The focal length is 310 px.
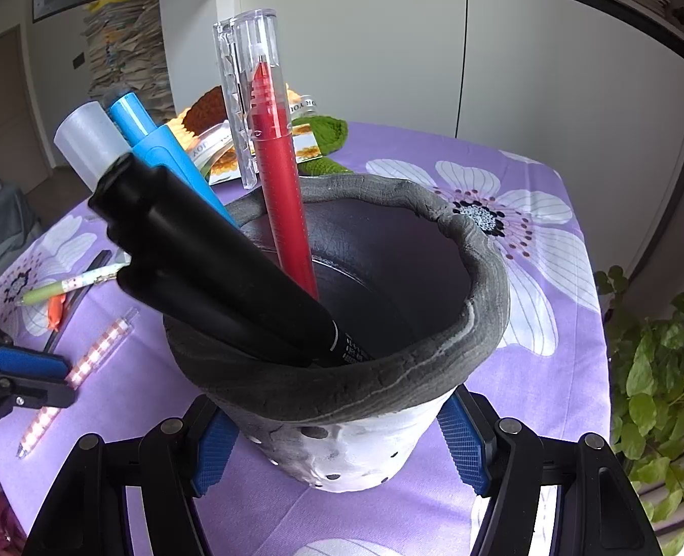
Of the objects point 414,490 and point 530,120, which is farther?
point 530,120

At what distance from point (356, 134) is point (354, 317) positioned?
35.5cm

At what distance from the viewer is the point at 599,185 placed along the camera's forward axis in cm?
47.6

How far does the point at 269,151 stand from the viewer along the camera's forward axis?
0.063 m

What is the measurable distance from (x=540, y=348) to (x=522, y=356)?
1.5 centimetres

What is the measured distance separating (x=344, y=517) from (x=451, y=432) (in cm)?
5.7

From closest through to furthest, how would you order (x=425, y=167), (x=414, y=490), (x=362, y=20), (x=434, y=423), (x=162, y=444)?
(x=162, y=444), (x=414, y=490), (x=434, y=423), (x=425, y=167), (x=362, y=20)

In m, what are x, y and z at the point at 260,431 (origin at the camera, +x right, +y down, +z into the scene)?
(-0.020, 0.037, 0.067)

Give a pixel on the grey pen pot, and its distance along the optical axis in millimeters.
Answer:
(446,371), 48 millimeters

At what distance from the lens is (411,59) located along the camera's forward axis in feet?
1.630

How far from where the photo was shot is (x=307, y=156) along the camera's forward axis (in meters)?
0.271

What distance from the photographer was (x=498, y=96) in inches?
18.76

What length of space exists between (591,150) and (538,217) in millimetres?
423

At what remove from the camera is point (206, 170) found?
279 millimetres

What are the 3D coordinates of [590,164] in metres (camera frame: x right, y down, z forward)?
(0.512, -0.235, 0.462)

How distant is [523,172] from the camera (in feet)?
1.059

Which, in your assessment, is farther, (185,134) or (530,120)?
(530,120)

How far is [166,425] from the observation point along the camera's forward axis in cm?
7.1
